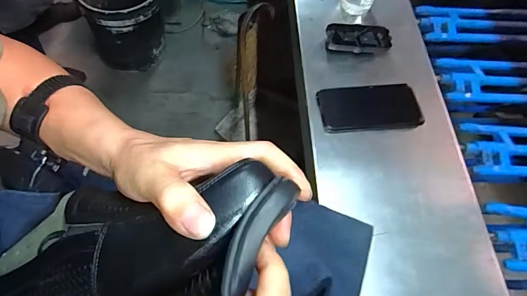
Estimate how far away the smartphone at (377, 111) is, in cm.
59.5
